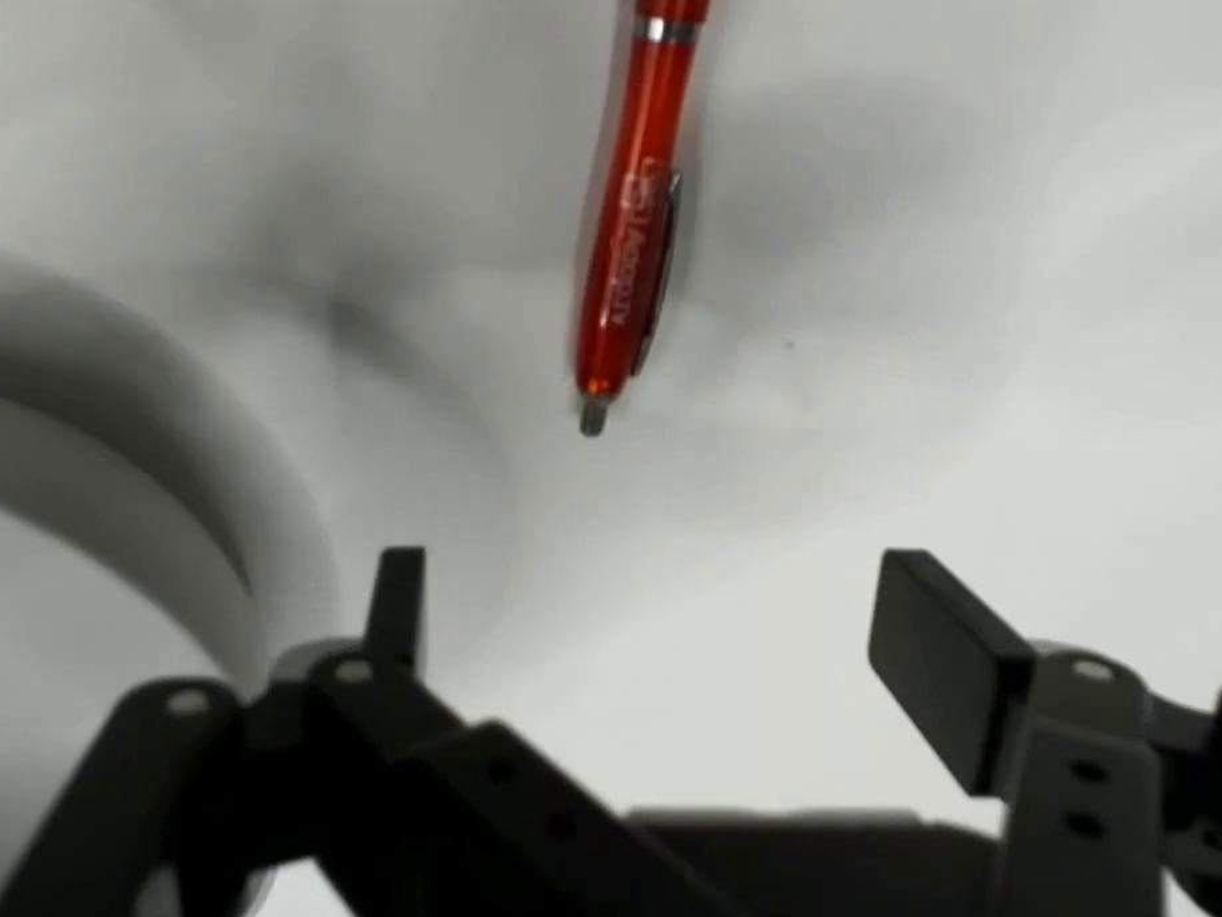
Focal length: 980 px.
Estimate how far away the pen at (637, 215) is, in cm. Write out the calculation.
True span ≈ 1.5 cm
Edge pixels: (601, 209), (675, 223)
Span in pixels = √((675 - 601)² + (223 - 209)²) = 75 px
Depth = focal length × true span / span in pixels = 980 × 1.5 / 75 = 19.6 cm
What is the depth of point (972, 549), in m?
0.248
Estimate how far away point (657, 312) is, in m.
0.211
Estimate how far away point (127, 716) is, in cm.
10.9
